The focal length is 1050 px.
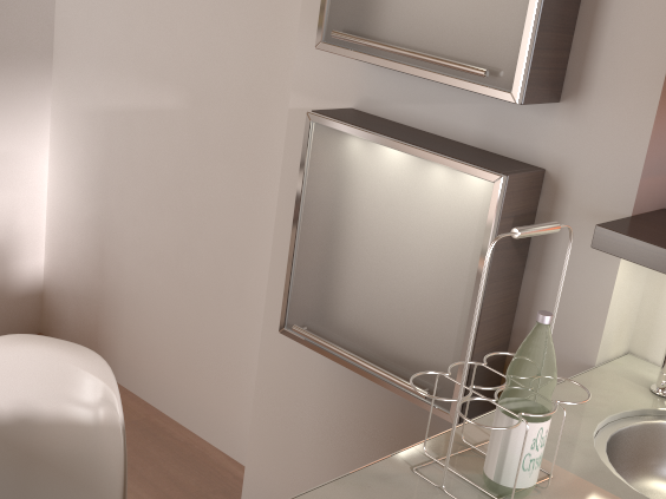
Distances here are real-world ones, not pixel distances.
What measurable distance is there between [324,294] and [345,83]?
21.6 inches

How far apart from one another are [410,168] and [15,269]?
2.19 meters

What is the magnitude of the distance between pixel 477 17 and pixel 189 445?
1.93m

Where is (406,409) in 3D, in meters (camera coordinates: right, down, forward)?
(0.19, 0.42, 2.72)

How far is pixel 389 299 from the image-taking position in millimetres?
2492

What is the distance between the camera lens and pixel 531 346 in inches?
65.0

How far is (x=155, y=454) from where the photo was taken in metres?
3.45

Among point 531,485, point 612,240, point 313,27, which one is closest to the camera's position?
point 531,485

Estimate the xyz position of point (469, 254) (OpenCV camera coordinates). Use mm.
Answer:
(302, 11, 2308)

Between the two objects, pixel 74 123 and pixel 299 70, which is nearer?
pixel 299 70

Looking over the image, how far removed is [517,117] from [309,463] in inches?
47.9

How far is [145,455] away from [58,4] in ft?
5.41

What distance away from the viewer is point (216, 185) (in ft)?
11.0

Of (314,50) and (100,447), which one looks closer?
(100,447)

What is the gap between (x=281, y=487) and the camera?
10.2ft

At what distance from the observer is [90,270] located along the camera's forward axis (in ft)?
12.9

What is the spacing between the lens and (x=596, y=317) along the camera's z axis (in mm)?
2290

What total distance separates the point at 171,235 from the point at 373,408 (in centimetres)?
110

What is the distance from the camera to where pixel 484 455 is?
1.85 m

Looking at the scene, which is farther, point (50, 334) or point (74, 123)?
point (50, 334)

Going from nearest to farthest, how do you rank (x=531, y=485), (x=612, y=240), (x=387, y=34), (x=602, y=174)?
1. (x=531, y=485)
2. (x=612, y=240)
3. (x=602, y=174)
4. (x=387, y=34)

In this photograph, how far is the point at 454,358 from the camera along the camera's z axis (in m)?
2.38

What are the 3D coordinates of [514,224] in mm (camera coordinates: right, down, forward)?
(400, -54, 2305)
